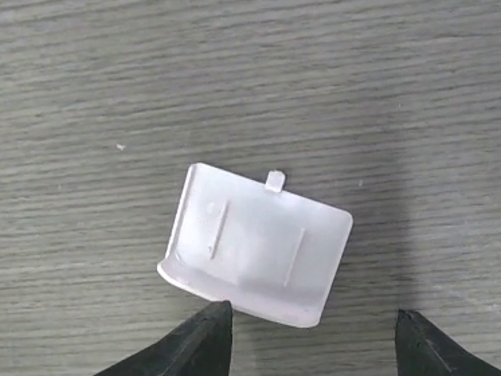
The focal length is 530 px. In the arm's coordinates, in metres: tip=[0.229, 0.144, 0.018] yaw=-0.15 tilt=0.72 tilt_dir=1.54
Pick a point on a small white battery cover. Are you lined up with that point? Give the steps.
Small white battery cover: at (253, 262)
Where the gripper would land, going straight down: (314, 315)
Offset right in the image ≈ -0.018 m
Offset up in the image ≈ 0.016 m
Image right, in the arm's axes = (cos(yaw), sin(yaw)) = (cos(-0.15), sin(-0.15)) = (0.989, -0.149)
Image up, in the arm's axes = (-sin(yaw), cos(yaw)) = (0.149, 0.989)
Move = offset right × image right + offset up × image up = -0.018 × (0.989, -0.149) + 0.016 × (0.149, 0.989) = (-0.015, 0.019) m
Target = tip + move = (0.229, 0.144) + (-0.015, 0.019) = (0.214, 0.163) m
Length of the move = √((-0.015)² + 0.019²) = 0.024 m
Lined up (within 0.02 m)? 0.024 ≥ 0.02, so no
